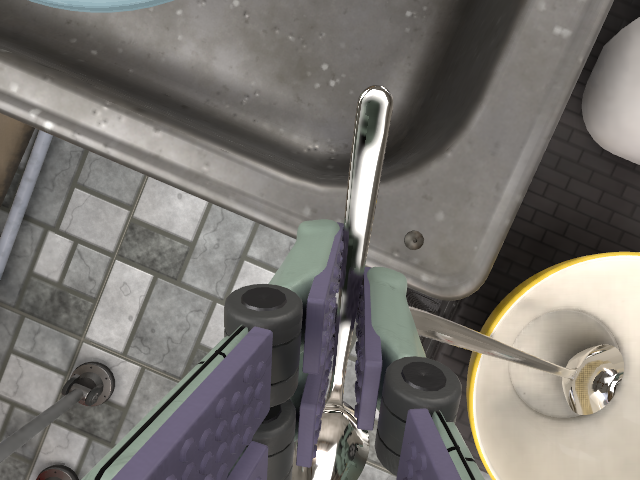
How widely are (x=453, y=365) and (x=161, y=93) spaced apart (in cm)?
29.2

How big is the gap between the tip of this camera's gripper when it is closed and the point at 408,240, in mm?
123

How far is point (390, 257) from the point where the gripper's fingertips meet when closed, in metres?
0.122

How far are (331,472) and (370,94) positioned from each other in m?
0.128

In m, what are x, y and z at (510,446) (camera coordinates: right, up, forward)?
(0.111, -0.120, 0.279)

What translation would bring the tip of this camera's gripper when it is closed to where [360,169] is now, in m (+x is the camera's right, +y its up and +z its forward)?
(0.004, 0.041, 0.000)

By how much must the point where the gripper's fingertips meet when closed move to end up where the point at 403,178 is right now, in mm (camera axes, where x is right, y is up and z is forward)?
(36, 53, 117)

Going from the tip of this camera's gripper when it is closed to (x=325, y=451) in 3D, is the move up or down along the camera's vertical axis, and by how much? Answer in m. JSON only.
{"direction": "down", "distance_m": 0.052}

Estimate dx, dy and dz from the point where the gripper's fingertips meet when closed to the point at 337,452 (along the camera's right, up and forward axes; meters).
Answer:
(-0.001, -0.053, 0.037)

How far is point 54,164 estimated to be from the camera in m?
1.038

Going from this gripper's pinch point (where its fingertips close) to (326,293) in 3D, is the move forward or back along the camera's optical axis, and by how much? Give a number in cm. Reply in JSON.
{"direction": "back", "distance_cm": 3.3}

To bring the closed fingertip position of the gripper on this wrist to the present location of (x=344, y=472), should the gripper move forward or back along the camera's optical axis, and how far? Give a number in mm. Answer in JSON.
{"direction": "forward", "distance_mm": 36}

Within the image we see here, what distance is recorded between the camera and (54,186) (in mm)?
1041

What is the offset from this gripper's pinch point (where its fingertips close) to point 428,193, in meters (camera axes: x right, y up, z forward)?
(0.048, 0.046, 0.116)

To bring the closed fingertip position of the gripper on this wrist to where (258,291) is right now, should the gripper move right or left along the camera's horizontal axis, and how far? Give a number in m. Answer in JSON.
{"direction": "left", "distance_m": 0.019}

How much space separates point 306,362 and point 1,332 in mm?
1209

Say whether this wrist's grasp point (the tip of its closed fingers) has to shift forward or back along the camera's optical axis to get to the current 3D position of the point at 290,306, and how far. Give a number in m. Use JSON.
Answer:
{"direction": "back", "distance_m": 0.042}

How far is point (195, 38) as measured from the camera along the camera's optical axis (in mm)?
380

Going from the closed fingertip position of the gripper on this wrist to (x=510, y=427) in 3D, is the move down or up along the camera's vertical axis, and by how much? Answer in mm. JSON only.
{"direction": "down", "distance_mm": 90}

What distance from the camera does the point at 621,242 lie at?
301mm
